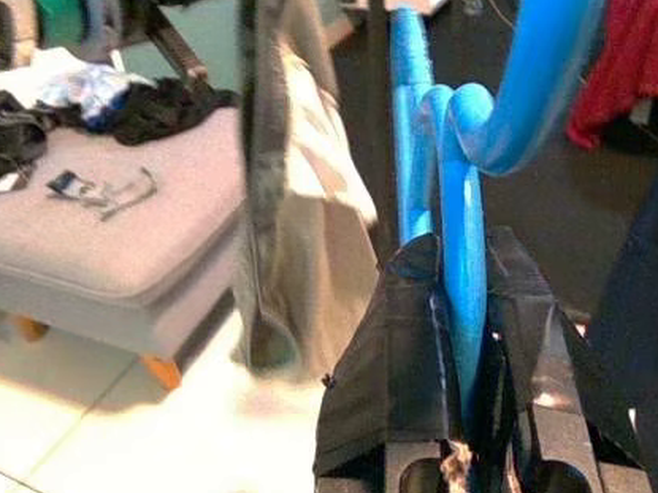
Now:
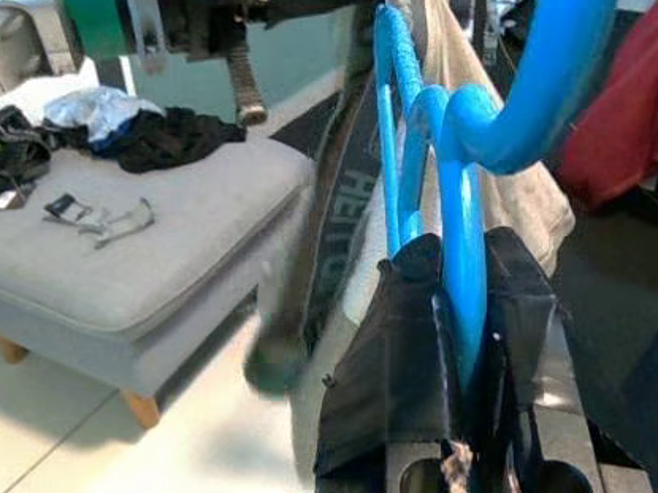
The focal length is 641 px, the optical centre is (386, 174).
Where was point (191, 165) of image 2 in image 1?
[186, 132]
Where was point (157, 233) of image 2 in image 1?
[160, 201]
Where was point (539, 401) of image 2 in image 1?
on the gripper
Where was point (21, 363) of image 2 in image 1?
[43, 339]
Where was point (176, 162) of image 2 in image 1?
[172, 131]
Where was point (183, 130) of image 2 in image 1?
[174, 100]
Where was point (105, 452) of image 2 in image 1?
[132, 415]
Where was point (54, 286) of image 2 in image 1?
[66, 259]
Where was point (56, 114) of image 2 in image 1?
[47, 95]
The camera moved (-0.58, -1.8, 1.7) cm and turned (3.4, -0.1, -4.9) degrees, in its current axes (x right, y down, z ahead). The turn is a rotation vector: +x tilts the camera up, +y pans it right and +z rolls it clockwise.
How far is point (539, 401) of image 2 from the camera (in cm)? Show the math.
Match in image 1: it moves with the camera, so can't triangulate
Depth by eye ≈ 6.5 cm
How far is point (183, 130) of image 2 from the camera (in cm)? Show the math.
Match in image 1: (174, 100)
Lens distortion: small
Corrected for the turn = (174, 100) rotated by (-3.4, 0.1, 4.9) degrees = (182, 121)
Parallax in y = 121 - 130 = -9 px, too small to triangulate
Depth by eye ≈ 108.9 cm
